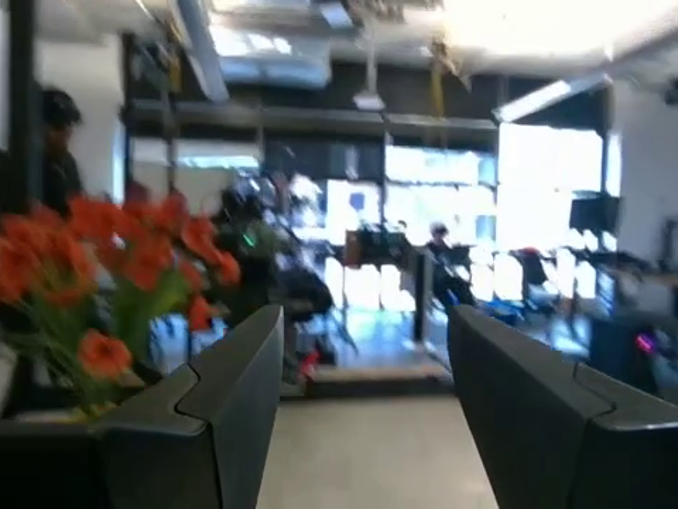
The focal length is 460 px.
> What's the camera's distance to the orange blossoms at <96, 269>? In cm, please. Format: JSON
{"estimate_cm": 40.9}
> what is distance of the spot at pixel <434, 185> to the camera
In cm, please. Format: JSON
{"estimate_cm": 488.8}
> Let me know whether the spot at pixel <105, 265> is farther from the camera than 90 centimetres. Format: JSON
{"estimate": false}
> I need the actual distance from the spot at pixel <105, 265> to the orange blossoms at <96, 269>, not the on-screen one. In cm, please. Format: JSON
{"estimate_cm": 1.3}
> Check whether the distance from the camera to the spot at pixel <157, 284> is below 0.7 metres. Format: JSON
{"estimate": true}
